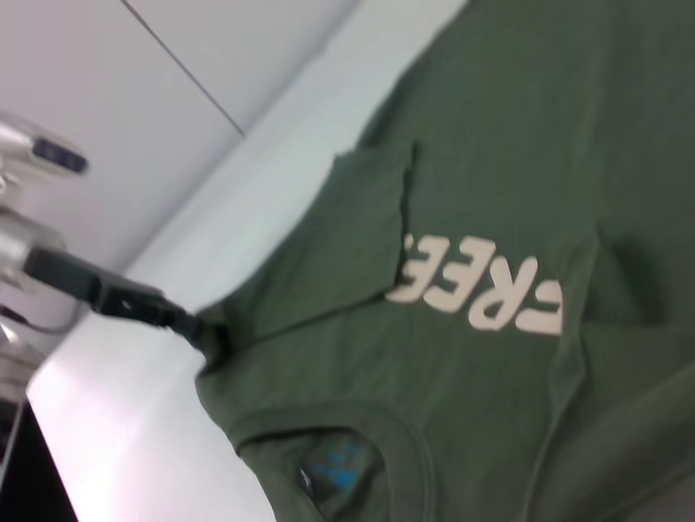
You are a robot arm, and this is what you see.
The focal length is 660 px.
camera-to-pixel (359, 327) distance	45.8 centimeters.
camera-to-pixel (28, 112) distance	79.3 centimeters.
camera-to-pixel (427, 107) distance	61.7 centimeters.
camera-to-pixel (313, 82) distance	89.3 centimeters.
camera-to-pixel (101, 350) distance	74.7 centimeters.
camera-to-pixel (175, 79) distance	87.7 centimeters.
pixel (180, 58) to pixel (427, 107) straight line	41.3 centimeters.
